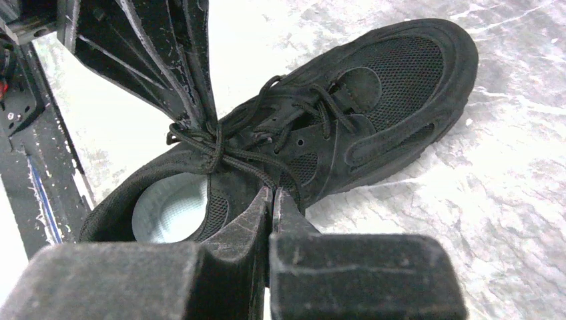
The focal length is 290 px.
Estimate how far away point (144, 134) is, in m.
0.311
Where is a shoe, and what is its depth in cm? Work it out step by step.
Position in the image: (348, 118)
Endpoints: (269, 157), (477, 55)
Size in pixels = √((477 - 269)² + (157 - 55)²) = 232 px
Actual size ≈ 13.3 cm
Depth = focal length · actual size / size in pixels = 290 · 13.3 / 232 = 16.6 cm
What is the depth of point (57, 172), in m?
0.350
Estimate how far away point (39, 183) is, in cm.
35.6
